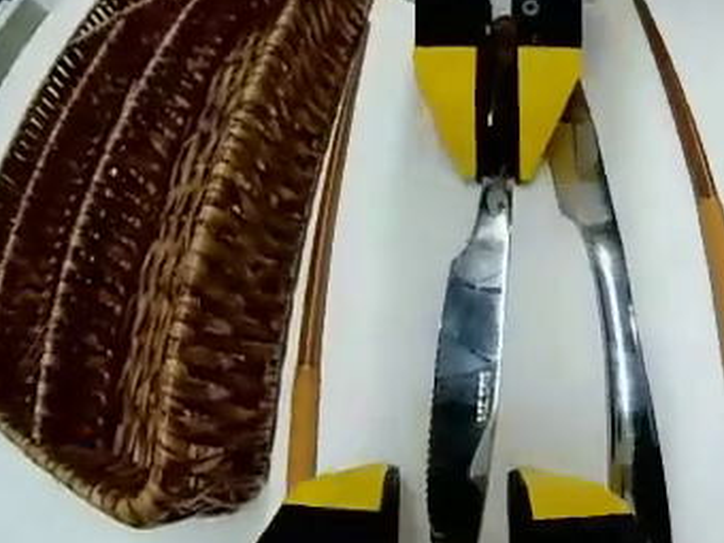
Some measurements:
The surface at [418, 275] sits 14.9cm from the camera.
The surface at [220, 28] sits 22.3cm from the camera.
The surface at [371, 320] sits 15.1cm from the camera.
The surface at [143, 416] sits 17.2cm from the camera.
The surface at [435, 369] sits 13.6cm from the camera.
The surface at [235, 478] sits 13.2cm from the camera.
